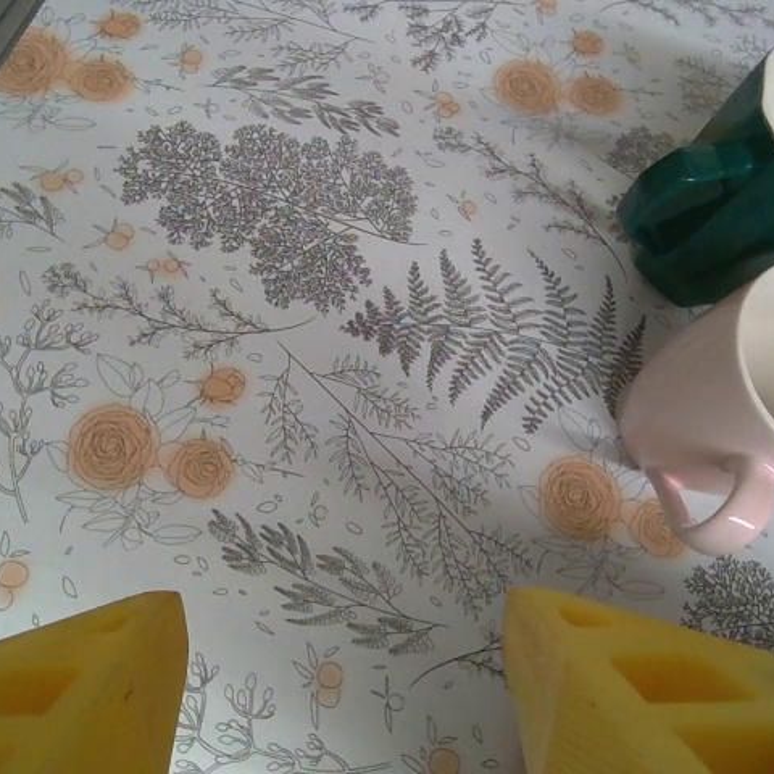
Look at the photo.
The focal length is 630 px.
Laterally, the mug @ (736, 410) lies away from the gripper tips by thirteen centimetres to the right.
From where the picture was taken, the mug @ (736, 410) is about twenty-one centimetres away.
